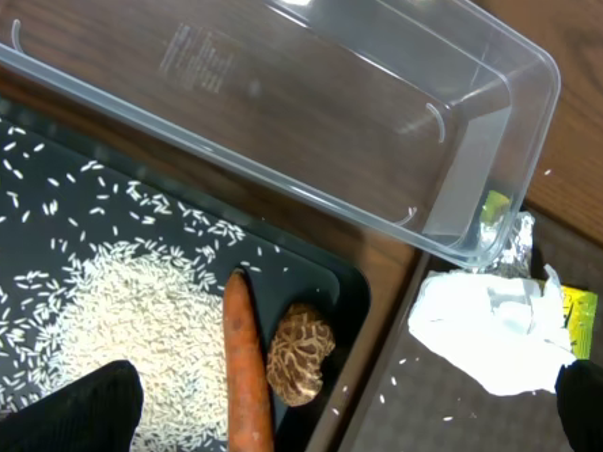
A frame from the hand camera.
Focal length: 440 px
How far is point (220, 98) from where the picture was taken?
11.8 inches.

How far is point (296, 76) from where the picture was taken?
12.2 inches.

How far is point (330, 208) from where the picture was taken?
8.6 inches.

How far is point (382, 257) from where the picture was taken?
12.5 inches.

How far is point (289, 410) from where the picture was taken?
11.8 inches.

